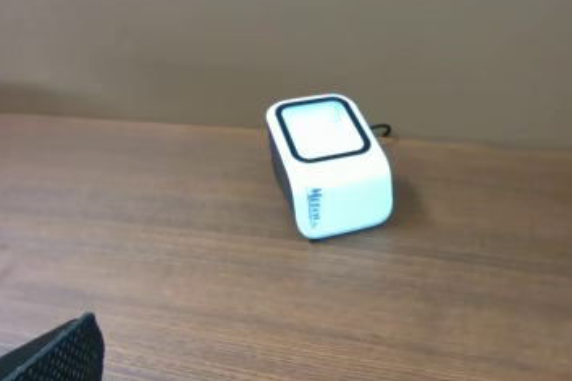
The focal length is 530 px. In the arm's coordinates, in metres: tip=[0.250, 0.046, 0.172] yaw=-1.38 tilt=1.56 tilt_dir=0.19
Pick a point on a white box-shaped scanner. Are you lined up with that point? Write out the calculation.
White box-shaped scanner: at (330, 162)
Going straight down, the gripper lands: below the picture
Error right in the picture ≈ -0.025 m
Error up in the picture ≈ 0.328 m
Picture right, in the arm's axes = (cos(yaw), sin(yaw)) = (cos(-1.38), sin(-1.38)) = (0.190, -0.982)
Picture up, in the arm's axes = (-sin(yaw), cos(yaw)) = (0.982, 0.190)
Move = error right × picture right + error up × picture up = -0.025 × (0.190, -0.982) + 0.328 × (0.982, 0.190) = (0.317, 0.087) m
Goal = tip + move = (0.250, 0.046) + (0.317, 0.087) = (0.567, 0.133) m
Distance to move = √(0.317² + 0.087²) = 0.329 m
Lined up (within 0.02 m)? 0.329 ≥ 0.02, so no
